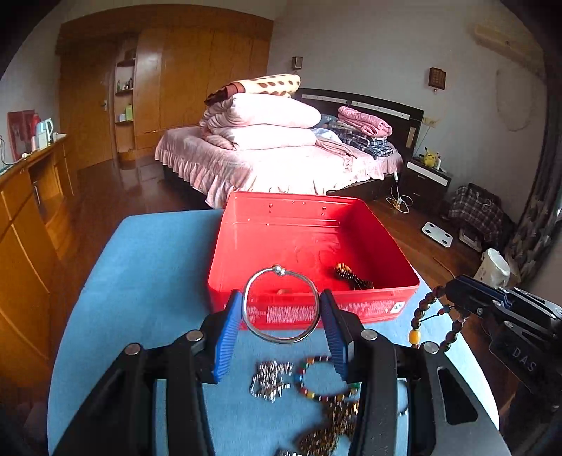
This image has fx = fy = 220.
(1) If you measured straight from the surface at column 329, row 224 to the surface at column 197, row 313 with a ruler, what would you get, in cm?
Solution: approx 29.8 centimetres
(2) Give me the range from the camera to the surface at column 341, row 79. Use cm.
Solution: The surface at column 341, row 79 sits about 221.2 centimetres away.
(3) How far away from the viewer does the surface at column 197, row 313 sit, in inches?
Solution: 9.5 inches.
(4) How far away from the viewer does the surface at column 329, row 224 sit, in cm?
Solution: The camera is 42.6 centimetres from the surface at column 329, row 224.
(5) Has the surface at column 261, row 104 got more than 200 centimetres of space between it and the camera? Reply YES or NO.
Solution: NO.
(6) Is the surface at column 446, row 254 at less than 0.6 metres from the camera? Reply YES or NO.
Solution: NO.
